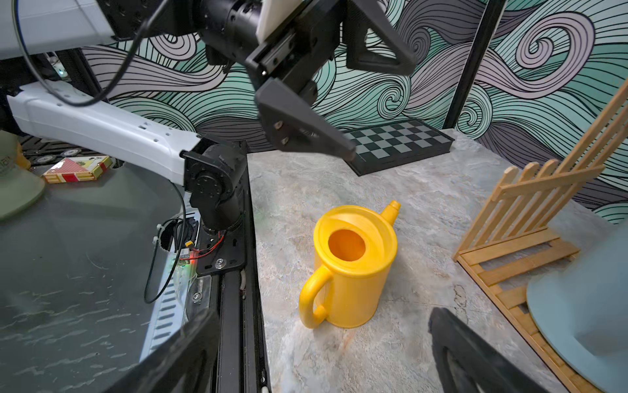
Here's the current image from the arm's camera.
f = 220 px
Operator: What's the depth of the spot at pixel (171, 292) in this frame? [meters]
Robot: I'd say 0.301 meters.
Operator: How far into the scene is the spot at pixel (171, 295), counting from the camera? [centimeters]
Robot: 29.8 centimeters, roughly.
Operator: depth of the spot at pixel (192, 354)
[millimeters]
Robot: Somewhere near 83 millimeters.
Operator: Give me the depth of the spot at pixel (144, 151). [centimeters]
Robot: It's about 28.4 centimeters away.
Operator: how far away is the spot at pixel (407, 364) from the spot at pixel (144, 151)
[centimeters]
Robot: Approximately 40.8 centimeters.
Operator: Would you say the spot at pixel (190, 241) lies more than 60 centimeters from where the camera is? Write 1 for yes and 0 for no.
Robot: 0
